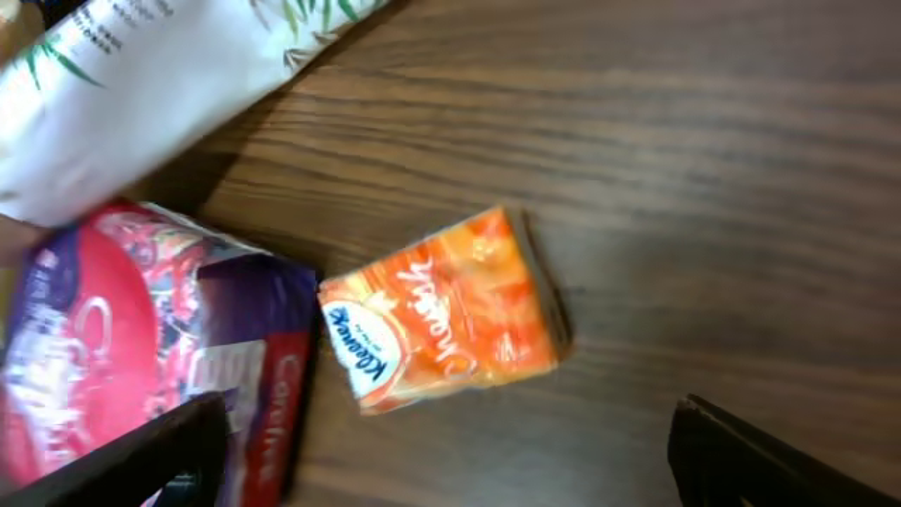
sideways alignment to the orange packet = left by 0.1 centimetres
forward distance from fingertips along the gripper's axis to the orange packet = 5.0 centimetres
